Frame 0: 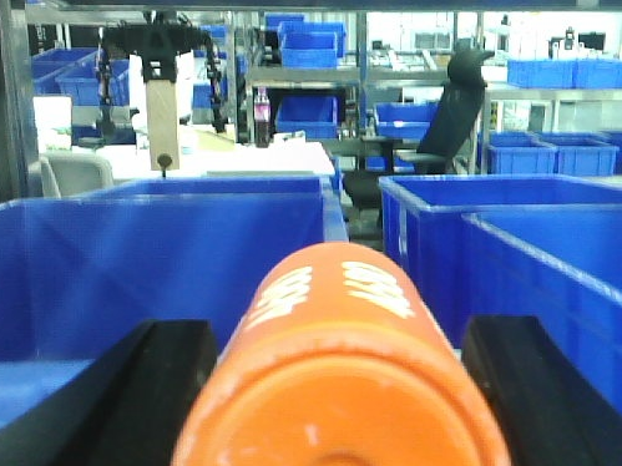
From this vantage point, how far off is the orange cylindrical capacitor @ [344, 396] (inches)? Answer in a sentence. It's roughly 3.2 inches from the lens.
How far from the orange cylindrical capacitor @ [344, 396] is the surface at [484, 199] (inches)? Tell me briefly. Approximately 46.7 inches.
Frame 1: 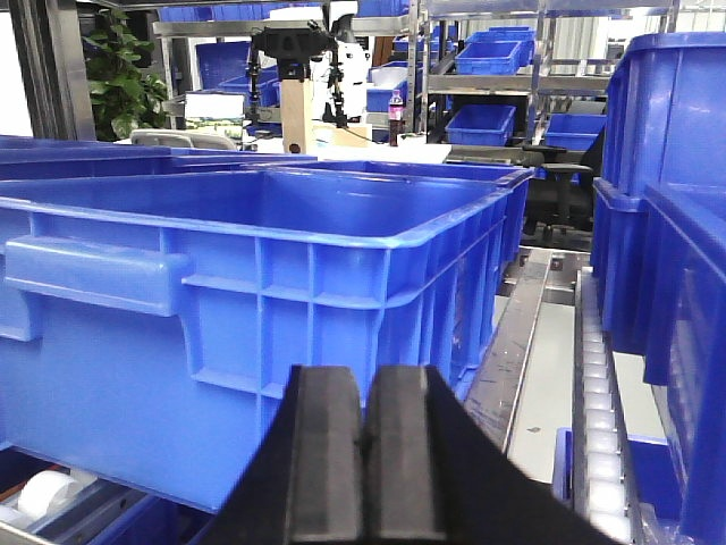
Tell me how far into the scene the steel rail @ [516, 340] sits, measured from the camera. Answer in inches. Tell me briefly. 22.6 inches, roughly.
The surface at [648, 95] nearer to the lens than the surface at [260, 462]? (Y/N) N.
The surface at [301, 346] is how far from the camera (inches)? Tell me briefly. Close to 10.4 inches.
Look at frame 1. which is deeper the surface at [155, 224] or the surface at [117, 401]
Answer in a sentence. The surface at [117, 401] is deeper.
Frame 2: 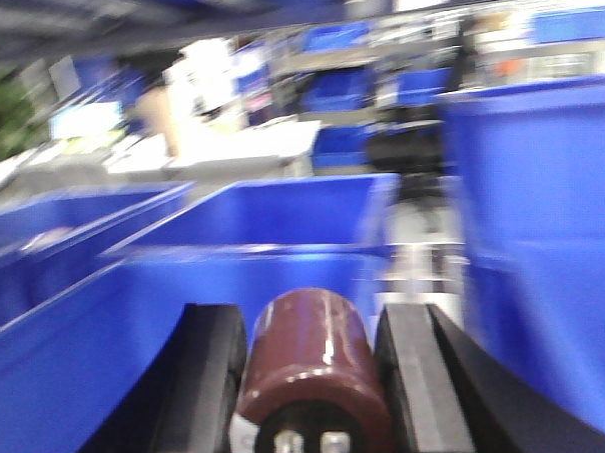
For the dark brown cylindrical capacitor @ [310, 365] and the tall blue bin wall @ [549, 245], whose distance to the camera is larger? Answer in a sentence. The farther one is the tall blue bin wall.
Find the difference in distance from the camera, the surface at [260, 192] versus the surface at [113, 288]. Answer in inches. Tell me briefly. Close to 17.9 inches.
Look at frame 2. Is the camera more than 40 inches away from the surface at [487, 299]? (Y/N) N.
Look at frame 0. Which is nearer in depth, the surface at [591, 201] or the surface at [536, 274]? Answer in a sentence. The surface at [536, 274] sits closer.
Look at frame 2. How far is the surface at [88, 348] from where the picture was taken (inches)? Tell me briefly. 21.8 inches.
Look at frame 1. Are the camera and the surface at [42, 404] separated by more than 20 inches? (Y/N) N.
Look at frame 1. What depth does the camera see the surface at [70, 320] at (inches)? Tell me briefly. About 12.3 inches.
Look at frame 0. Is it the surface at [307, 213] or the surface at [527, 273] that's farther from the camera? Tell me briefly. Looks like the surface at [307, 213].
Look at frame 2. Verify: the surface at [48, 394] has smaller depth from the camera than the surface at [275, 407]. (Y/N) N.
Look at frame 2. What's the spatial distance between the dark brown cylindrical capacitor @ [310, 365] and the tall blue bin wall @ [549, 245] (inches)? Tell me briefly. 18.0 inches or so.
